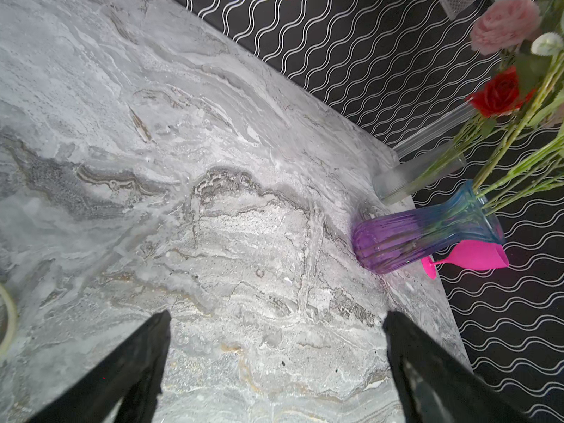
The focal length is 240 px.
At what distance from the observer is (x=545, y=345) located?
56.7 centimetres

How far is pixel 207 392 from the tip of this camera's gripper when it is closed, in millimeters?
212

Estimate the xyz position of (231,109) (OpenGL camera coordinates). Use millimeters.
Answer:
(-91, 173, -415)

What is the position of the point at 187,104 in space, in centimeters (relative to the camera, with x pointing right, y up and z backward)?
(-14.7, 15.6, -35.8)

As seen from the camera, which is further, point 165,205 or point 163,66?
point 163,66

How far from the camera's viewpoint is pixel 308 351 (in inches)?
13.48

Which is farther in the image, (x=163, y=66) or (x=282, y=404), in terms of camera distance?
(x=163, y=66)

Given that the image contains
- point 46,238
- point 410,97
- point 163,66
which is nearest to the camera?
point 46,238

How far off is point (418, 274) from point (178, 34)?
0.739m

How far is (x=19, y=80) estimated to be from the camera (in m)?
0.235

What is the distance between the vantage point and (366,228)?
487 millimetres

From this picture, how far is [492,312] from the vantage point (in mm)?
649

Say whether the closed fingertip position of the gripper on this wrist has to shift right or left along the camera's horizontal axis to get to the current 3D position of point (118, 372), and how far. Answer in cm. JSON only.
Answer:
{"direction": "left", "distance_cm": 4.4}

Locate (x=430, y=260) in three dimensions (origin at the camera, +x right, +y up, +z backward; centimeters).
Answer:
(43.1, -13.0, -69.9)

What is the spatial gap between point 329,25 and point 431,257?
665mm

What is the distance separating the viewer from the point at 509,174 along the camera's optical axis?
1.074 feet

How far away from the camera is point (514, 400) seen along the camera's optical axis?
59.7cm

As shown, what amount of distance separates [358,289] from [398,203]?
0.376 metres

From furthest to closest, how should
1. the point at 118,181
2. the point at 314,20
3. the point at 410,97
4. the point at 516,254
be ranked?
the point at 410,97 > the point at 516,254 > the point at 314,20 > the point at 118,181

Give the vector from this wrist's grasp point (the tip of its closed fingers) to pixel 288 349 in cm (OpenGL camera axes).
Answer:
(1.0, -12.4, -22.7)

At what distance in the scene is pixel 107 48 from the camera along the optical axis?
1.007 ft

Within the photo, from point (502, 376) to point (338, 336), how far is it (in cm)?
55.3

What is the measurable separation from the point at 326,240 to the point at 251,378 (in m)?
0.243

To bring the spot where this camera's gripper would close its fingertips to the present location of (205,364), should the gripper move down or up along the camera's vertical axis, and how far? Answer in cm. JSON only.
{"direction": "down", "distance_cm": 10.4}

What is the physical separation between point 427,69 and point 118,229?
0.805 m

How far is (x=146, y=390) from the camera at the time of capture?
0.081 meters

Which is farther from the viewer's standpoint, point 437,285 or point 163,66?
point 437,285
